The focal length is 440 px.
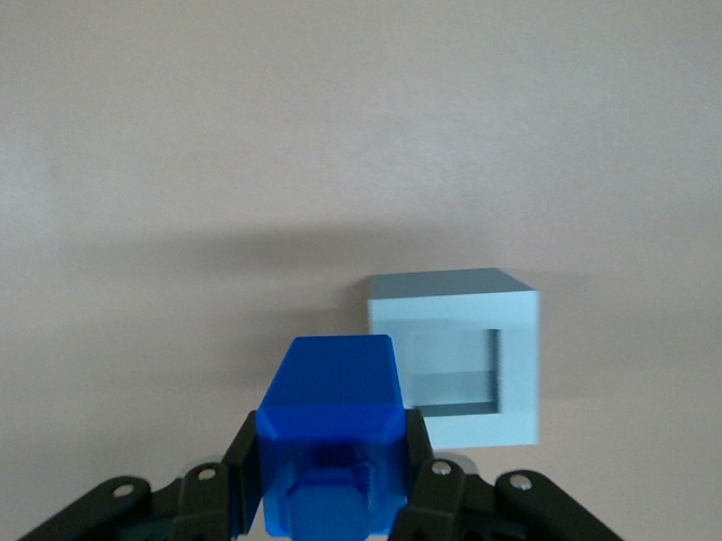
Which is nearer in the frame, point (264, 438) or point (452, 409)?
point (264, 438)

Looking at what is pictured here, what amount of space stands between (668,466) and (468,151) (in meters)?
0.288

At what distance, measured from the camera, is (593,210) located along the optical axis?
302mm

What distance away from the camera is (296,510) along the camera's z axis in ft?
0.394

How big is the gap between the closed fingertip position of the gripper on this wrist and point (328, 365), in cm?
2.2

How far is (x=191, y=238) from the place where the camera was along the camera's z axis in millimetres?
309

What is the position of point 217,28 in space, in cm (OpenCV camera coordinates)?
(-9.8, -16.1, 28.5)

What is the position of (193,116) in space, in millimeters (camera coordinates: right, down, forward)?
(-118, -106, 295)

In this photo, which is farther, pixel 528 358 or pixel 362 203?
pixel 362 203

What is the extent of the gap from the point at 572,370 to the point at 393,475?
24.0cm

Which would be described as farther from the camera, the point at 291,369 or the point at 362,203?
the point at 362,203

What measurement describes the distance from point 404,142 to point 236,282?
155 millimetres

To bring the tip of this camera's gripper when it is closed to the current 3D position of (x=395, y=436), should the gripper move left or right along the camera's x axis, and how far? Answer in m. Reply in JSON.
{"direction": "right", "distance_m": 0.019}

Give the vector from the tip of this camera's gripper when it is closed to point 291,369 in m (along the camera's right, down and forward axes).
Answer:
(-0.018, -0.016, 0.010)

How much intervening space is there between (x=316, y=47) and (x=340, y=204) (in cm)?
10.4

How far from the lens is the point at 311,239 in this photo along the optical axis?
0.308m

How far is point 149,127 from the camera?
297 millimetres

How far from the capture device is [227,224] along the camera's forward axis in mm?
307

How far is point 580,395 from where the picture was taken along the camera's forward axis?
326 mm

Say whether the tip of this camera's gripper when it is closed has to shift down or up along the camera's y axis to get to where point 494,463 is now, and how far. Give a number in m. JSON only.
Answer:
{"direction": "down", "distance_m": 0.097}

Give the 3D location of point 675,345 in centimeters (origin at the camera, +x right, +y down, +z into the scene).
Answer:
(22.9, 5.5, 31.8)

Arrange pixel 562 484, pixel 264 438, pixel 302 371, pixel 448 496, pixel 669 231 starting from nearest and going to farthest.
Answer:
pixel 448 496 → pixel 264 438 → pixel 302 371 → pixel 669 231 → pixel 562 484

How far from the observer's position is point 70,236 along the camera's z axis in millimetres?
310

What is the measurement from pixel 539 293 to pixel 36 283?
1.205 feet

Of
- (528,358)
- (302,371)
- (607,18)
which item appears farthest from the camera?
(607,18)

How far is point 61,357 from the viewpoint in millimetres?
326

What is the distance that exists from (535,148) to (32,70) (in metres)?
0.345
